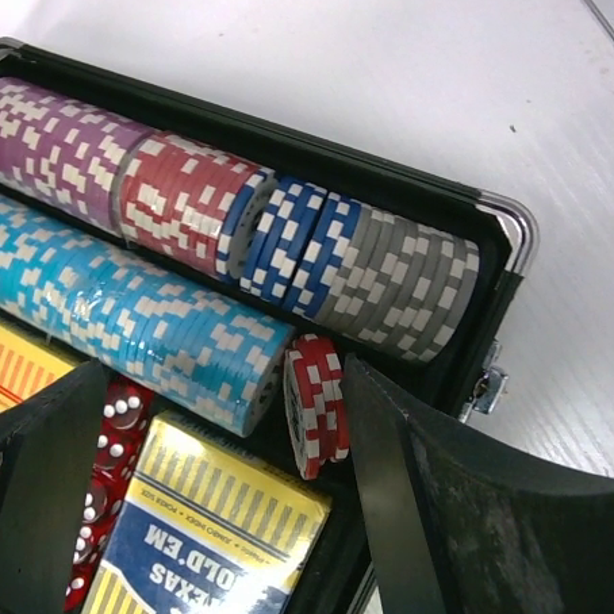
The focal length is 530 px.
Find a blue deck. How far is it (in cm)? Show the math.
Location: (207, 547)
Opposite edges: (119, 516), (298, 582)
Span in pixels = √((298 − 119)² + (582 − 516)²) = 191 px
True span ≈ 6.6 cm
Depth = focal length × true span ÷ span in pixels = 530 × 6.6 ÷ 191 = 18.3 cm
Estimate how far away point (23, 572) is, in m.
0.09
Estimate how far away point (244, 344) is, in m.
0.16
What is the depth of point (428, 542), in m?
0.08
